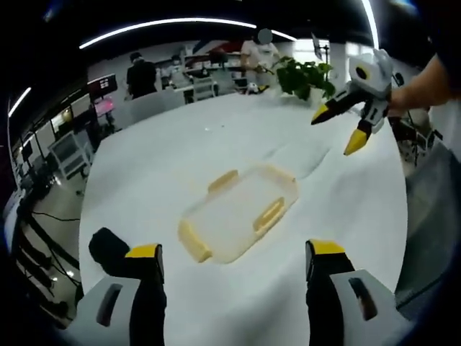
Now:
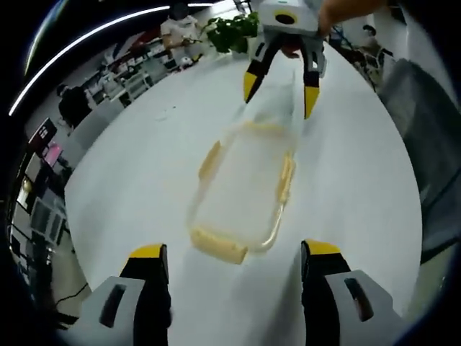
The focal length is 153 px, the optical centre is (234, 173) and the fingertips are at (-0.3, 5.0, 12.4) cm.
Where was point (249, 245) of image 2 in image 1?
[214, 253]
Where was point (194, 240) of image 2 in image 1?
[179, 229]
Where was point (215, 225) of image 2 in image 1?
[200, 227]
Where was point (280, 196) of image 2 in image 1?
[257, 229]
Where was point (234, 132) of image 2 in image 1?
[255, 168]
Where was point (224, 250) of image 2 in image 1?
[194, 246]
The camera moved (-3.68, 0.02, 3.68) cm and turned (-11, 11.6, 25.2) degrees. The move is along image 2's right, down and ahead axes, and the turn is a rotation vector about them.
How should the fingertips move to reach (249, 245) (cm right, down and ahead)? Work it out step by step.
Match in image 1: (214, 253)
Lens distortion: small
Corrected for the turn = (214, 253) rotated by (11, -11.6, -25.2) degrees = (214, 228)
Disparity in x = 214 - 249 = -35 px
Pixels from centre = 214 - 234 = -20 px
Depth = (focal length · move right - pixels from centre · move ahead) / disparity = (153 · (-3.68) - (-20) · 3.68) / (-35) = (-563.04 - (-73.6)) / (-35) = -489.44 / (-35) = 14.0 cm
Right of the camera ≈ 1.5 cm
Down from the camera ≈ 7.1 cm
From the fingertips = (right, down, depth) - fingertips = (1.5, 7.1, 14.0) - (-0.3, 5.0, 12.4) = (1.8, 2.1, 1.6) cm
Between the fingers? no
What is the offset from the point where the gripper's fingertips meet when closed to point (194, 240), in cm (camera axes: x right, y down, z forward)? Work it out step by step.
Match in image 1: (179, 229)
Lens distortion: small
Corrected for the turn = (179, 229) rotated by (11, -11.6, -25.2) degrees = (171, 226)
Disparity in x = 171 - 194 = -23 px
Pixels from centre = 171 - 234 = -63 px
Depth = (focal length · move right - pixels from centre · move ahead) / disparity = (153 · (-3.68) - (-63) · 3.68) / (-23) = (-563.04 - (-231.84)) / (-23) = -331.2 / (-23) = 14.4 cm
Right of the camera ≈ -4.2 cm
Down from the camera ≈ 6.9 cm
From the fingertips = (right, down, depth) - fingertips = (-4.2, 6.9, 14.4) - (-0.3, 5.0, 12.4) = (-3.9, 1.9, 2.0) cm
Between the fingers? no
